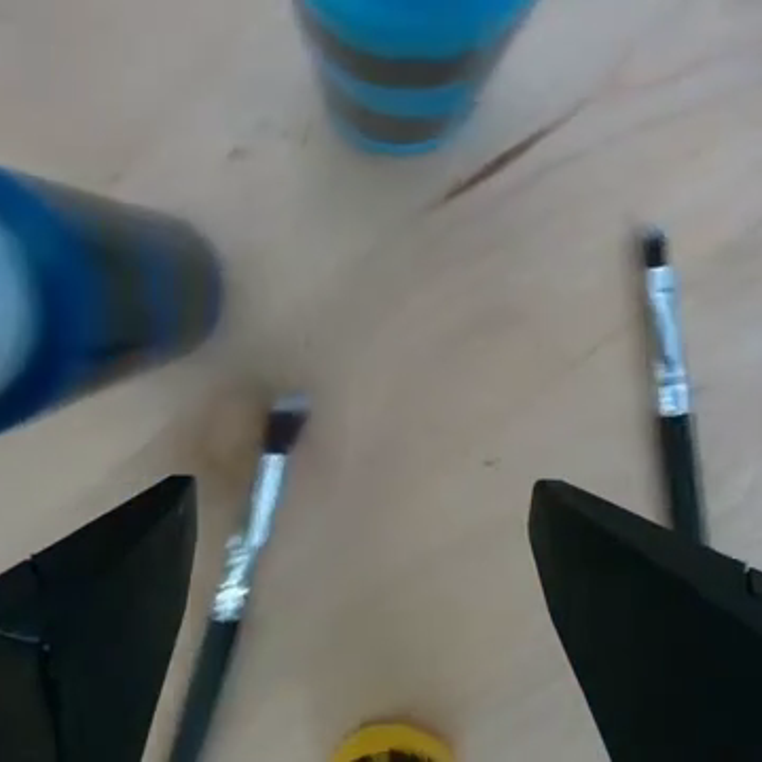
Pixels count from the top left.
If a fog effect that thickens with distance were added to this image, which of the thin brush at [252, 532] or the lighter blue bottle at [420, 66] would look more washed out?
1. the thin brush 2. the lighter blue bottle
=> 1.
Sweeping the lighter blue bottle at [420, 66] closer to the thin brush at [252, 532]: fingers go on which side of the lighter blue bottle at [420, 66], right or left, in the camera view?
1. left 2. right
=> 2.
So that the arms' paths don't cross, which object should the right-hand arm in the image handle, the thin brush at [252, 532] or the lighter blue bottle at [420, 66]?
1. the thin brush 2. the lighter blue bottle
=> 2.
